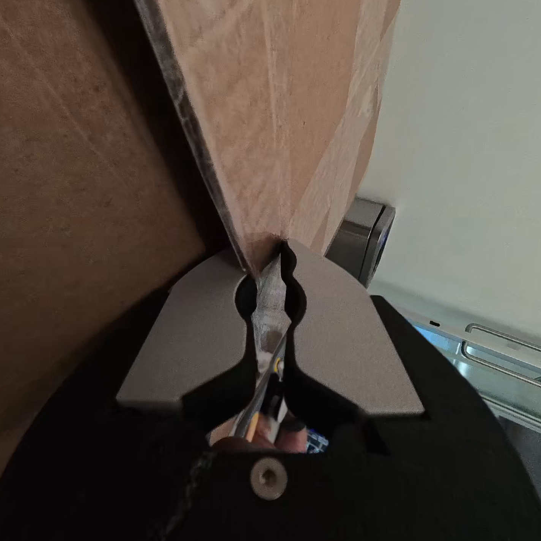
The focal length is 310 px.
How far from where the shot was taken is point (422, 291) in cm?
165.2

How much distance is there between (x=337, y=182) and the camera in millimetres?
227

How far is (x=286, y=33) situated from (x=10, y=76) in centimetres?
6.4

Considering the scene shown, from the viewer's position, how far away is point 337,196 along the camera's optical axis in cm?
25.1

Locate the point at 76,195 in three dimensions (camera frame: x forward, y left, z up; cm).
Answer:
(6.0, 3.8, 1.5)

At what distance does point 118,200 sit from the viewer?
0.225ft

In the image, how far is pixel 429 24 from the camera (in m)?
0.832

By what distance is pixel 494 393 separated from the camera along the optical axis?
2.025 m

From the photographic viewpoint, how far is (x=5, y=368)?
0.060 meters

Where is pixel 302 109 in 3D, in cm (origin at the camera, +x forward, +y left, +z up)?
(10.6, -1.1, 5.6)

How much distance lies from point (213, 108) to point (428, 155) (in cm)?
124.6

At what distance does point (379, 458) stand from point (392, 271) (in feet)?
5.607

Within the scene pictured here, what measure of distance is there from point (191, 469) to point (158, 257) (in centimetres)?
5.6

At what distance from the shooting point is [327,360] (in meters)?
0.073
